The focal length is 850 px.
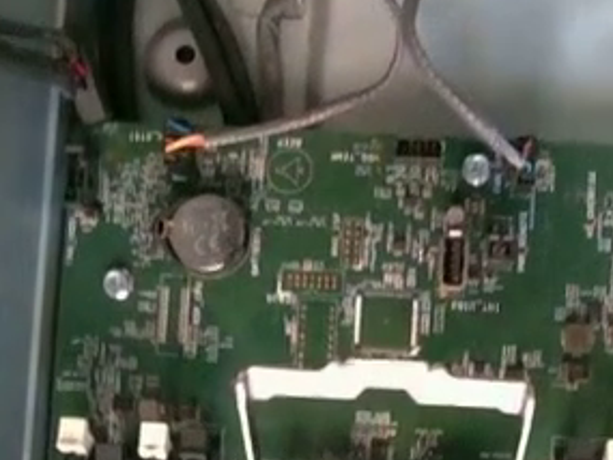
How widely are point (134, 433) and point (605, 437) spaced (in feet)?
0.409

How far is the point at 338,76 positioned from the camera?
0.839 feet

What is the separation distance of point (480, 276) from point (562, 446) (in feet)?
0.163

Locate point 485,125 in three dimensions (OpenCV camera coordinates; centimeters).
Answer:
(3.7, -2.1, 17.7)

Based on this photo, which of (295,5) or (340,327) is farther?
(295,5)

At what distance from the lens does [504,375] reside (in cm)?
21.8

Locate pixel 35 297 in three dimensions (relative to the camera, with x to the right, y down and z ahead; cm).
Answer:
(-7.0, 1.8, 22.9)

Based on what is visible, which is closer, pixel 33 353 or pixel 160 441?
pixel 160 441

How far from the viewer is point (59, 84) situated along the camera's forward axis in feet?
0.699

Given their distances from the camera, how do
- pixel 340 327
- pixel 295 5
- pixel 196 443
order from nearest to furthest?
pixel 196 443, pixel 340 327, pixel 295 5

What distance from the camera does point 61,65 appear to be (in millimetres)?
210

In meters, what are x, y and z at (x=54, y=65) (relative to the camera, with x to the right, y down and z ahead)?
(-0.057, -0.037, 0.207)

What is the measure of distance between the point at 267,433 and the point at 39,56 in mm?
105

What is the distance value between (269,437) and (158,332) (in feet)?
0.135

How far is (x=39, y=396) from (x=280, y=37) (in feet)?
0.404

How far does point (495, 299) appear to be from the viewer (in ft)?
0.729

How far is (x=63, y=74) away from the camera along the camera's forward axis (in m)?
0.210

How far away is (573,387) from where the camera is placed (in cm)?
21.5

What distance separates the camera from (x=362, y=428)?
0.721ft

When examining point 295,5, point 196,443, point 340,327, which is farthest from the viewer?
point 295,5

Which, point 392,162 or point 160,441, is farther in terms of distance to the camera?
point 392,162

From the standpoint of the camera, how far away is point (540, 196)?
8.90 inches

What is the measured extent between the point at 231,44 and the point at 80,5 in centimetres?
4.2
